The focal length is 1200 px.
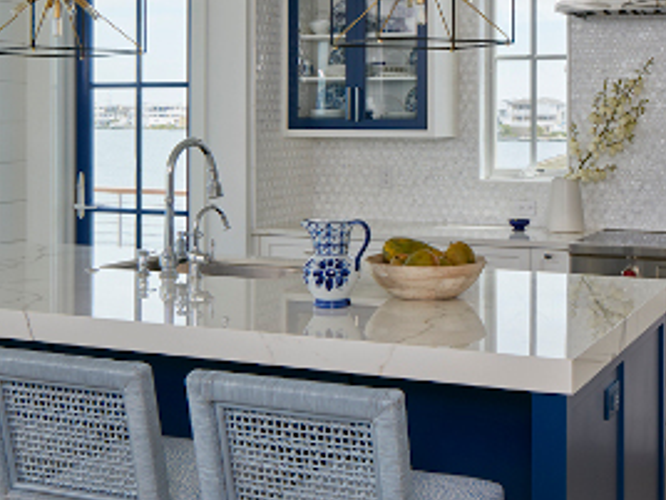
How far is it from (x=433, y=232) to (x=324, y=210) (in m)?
0.93

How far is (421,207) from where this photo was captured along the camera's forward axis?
6.17m

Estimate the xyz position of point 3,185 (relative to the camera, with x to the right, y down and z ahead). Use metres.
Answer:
(-1.66, -0.33, 6.22)

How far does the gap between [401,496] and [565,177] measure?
376 cm

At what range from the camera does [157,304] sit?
2.93m

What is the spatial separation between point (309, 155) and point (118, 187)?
1001 millimetres

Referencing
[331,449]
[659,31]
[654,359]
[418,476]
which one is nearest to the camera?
[331,449]

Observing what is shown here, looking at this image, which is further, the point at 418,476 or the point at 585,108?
the point at 585,108

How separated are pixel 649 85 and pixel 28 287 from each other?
133 inches

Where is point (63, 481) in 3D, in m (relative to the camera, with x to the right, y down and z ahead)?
(-0.53, 0.46, 2.41)

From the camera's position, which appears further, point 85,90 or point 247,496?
point 85,90

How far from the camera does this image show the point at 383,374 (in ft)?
7.75

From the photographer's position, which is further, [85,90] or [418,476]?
[85,90]

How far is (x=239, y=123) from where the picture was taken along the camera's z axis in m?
5.78

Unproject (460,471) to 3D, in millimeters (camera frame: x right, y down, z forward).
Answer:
(296, 510, 2752)

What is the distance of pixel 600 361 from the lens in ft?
8.02

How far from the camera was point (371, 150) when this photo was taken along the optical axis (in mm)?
6289

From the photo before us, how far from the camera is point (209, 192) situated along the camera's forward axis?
3.59 meters

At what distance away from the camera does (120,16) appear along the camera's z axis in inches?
243

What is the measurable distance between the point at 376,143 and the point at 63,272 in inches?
118

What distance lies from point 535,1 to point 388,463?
14.0ft

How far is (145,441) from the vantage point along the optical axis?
227 centimetres

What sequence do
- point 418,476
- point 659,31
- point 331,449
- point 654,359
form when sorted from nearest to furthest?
point 331,449, point 418,476, point 654,359, point 659,31
